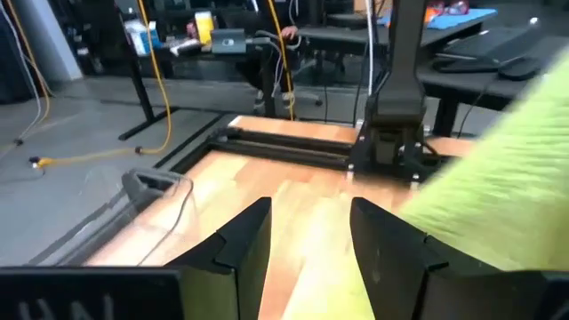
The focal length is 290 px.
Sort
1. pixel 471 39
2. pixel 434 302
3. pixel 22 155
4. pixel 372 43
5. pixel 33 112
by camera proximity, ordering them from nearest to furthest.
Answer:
pixel 434 302 < pixel 372 43 < pixel 471 39 < pixel 22 155 < pixel 33 112

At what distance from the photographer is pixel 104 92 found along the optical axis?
157.24 inches

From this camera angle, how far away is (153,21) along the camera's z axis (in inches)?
83.80

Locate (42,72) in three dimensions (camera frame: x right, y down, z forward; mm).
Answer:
(-3350, -1234, 3894)

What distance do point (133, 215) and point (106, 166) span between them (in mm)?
2222

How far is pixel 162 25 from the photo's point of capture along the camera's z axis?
220.1cm

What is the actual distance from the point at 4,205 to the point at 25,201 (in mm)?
114

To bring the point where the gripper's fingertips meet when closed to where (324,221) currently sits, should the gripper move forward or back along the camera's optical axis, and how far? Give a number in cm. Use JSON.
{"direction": "forward", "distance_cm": 32.0}

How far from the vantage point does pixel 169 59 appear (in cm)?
200.5

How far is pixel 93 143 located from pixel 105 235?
2.75 m

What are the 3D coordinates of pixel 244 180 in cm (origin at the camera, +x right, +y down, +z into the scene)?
(-7.7, 3.4, 53.1)

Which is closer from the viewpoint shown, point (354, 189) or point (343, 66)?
point (354, 189)

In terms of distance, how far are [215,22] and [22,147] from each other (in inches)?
89.64

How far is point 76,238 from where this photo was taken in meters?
0.39

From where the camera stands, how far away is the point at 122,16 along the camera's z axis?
6.461 ft

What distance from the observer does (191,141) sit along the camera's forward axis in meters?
2.54

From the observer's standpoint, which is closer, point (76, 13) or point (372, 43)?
point (372, 43)

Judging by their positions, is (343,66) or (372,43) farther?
(343,66)

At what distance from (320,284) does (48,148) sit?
3.26 m

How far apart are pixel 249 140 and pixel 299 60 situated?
200.7 cm

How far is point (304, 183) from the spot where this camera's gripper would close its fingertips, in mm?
401

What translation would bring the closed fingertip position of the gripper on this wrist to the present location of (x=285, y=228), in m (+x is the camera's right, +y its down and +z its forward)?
(-0.012, 0.078, 0.313)

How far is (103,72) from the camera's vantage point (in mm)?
4636

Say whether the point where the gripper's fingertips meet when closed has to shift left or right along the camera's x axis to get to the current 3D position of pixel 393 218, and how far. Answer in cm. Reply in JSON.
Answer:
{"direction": "right", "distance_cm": 2.1}

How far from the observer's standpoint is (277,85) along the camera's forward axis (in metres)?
2.30

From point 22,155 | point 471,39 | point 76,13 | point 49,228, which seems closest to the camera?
point 471,39

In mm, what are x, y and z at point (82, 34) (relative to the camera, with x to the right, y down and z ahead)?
(-1522, -954, 2114)
